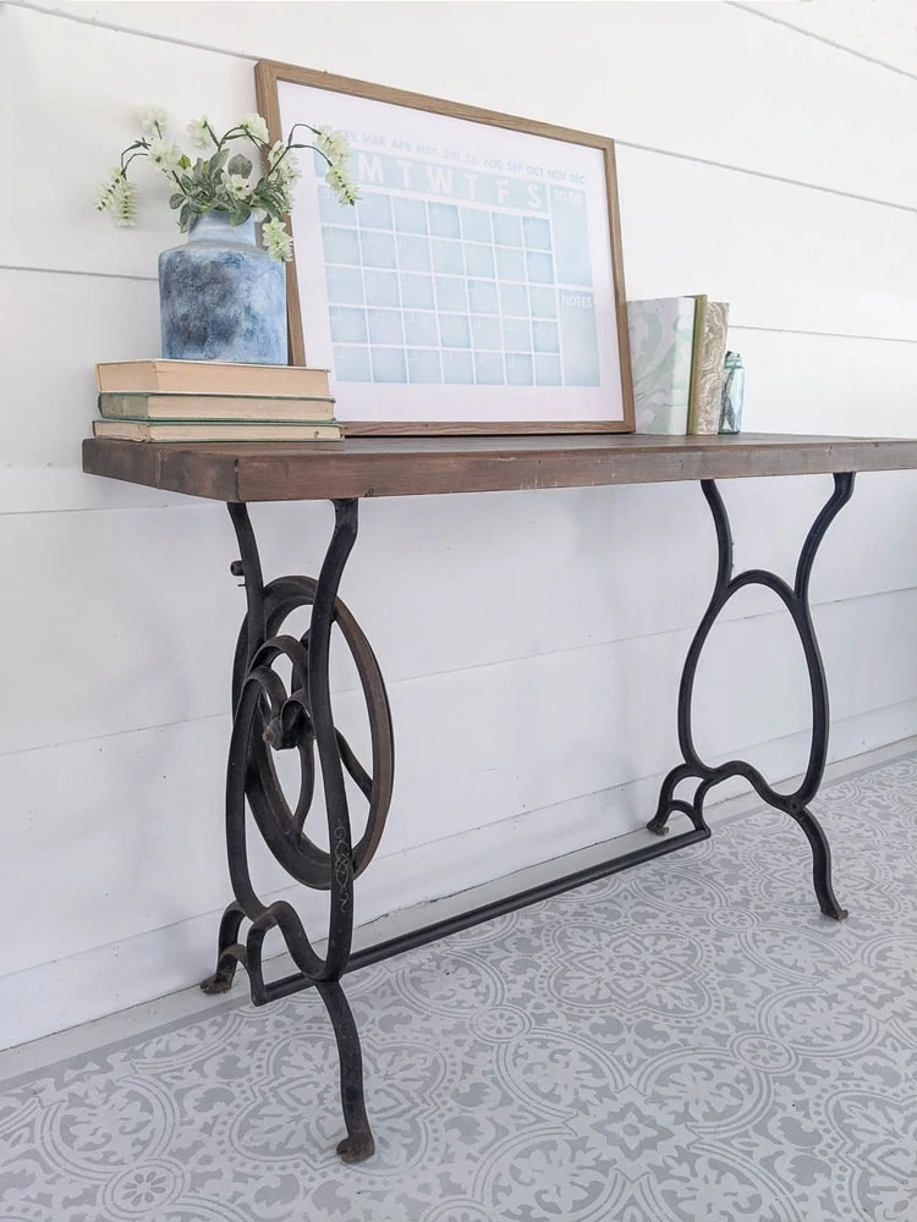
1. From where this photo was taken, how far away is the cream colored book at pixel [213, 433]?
5.1 feet
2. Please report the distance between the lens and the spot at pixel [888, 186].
8.6 feet
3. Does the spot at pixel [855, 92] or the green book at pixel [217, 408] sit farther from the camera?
the spot at pixel [855, 92]
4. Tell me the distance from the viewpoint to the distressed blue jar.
5.4 feet
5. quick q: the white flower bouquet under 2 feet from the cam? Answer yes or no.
no
